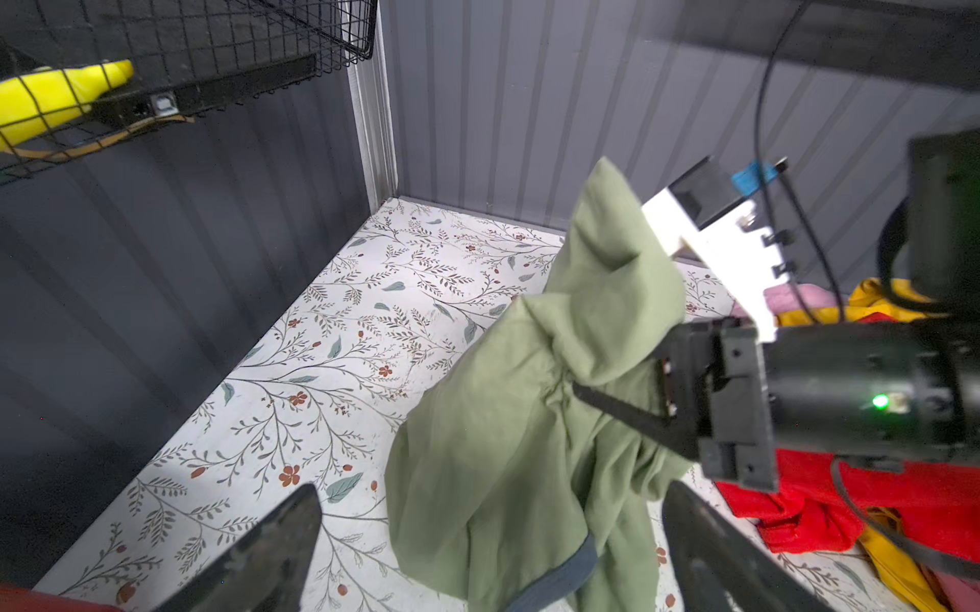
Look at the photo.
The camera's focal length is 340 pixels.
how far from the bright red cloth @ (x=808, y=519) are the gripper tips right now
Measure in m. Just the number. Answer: 0.365
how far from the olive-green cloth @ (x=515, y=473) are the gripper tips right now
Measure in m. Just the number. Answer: 0.134
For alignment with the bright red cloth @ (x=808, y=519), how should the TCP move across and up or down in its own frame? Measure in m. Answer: right: 0.279, then down: 0.201
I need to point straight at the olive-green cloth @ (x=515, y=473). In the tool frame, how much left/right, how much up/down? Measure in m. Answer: right: 0.018, then down: 0.099
